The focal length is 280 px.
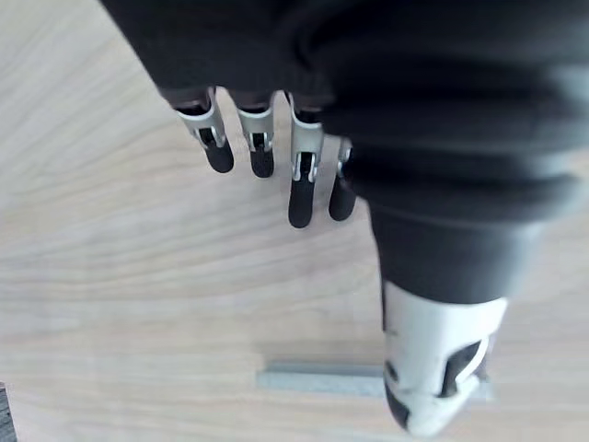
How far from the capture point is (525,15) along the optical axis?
3.2 cm

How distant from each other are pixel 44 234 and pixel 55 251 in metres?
0.031

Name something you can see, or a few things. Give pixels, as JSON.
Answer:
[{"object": "small grey handle", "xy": [317, 377]}]

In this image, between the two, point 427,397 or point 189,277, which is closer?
point 427,397

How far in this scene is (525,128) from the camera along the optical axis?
0.040m

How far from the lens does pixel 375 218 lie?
65 millimetres

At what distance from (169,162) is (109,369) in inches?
9.68

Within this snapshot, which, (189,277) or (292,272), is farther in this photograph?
(189,277)

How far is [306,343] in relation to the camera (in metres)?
0.216

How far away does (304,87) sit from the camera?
61 millimetres

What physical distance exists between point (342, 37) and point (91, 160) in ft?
1.180

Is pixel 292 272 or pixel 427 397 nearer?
pixel 427 397

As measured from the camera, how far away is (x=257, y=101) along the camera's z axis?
129 mm

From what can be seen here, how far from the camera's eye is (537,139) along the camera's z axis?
41 mm

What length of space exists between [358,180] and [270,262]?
17.5cm

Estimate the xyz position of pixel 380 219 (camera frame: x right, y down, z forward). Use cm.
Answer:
(1.8, -0.2, 6.2)

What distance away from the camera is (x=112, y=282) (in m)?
0.306

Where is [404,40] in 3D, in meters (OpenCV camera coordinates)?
(0.015, -0.027, 0.040)
